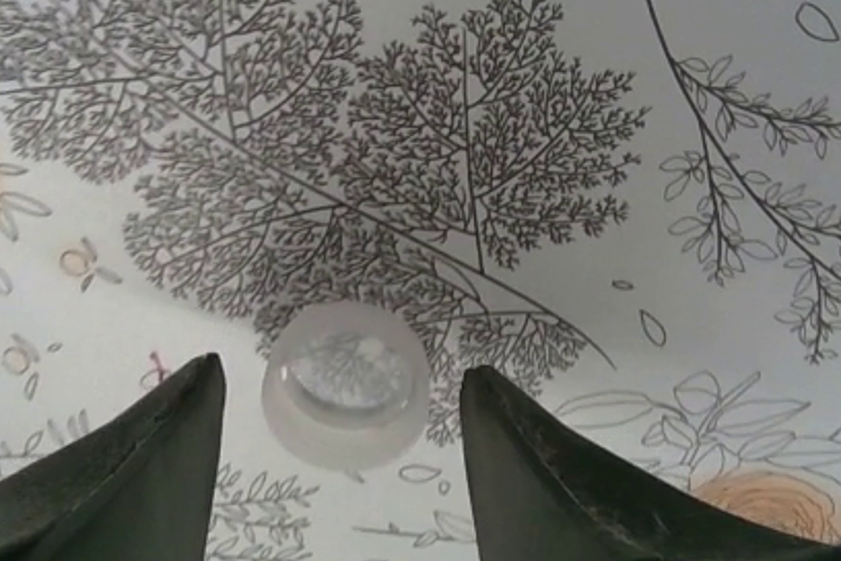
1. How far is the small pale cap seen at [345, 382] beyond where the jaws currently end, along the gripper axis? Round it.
1 cm.
